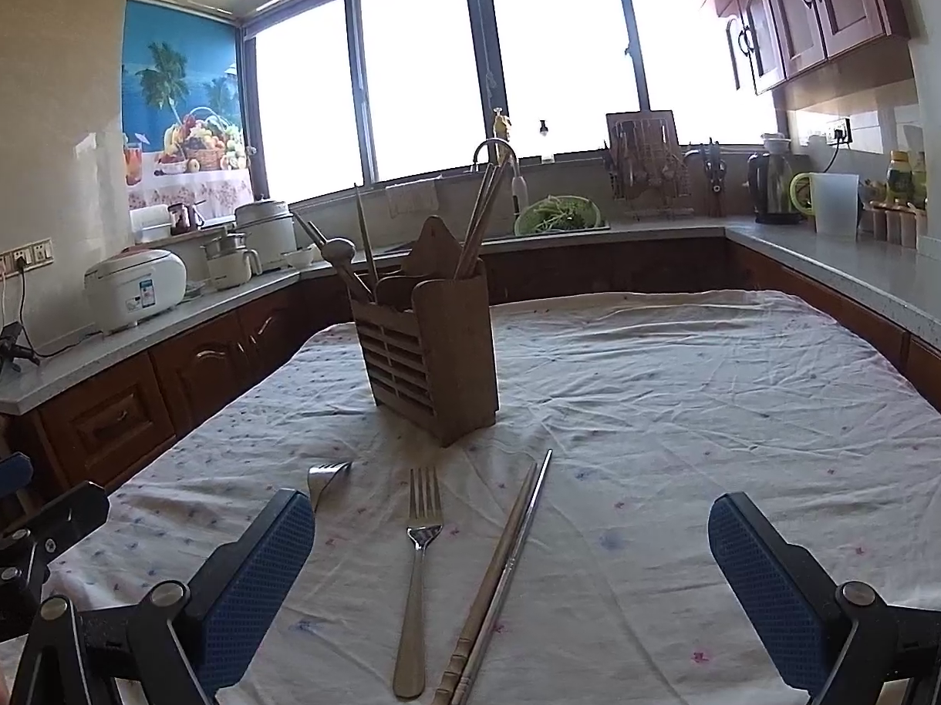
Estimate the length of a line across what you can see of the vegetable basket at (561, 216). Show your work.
Real span ≈ 29.4 cm
Opposite edges: (517, 219), (598, 209)
Span in the image = √((598 - 517)² + (219 - 209)²) = 82 px
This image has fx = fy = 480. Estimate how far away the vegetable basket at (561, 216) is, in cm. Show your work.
Depth = focal length × real span / span in the image = 480 × 29.4 / 82 = 172.1 cm
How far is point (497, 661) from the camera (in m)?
0.187
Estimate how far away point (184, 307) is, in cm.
122.6
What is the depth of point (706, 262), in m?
1.302
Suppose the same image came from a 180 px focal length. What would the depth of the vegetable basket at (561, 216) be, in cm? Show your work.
Depth = focal length × real span / span in the image = 180 × 29.4 / 82 = 64.5 cm
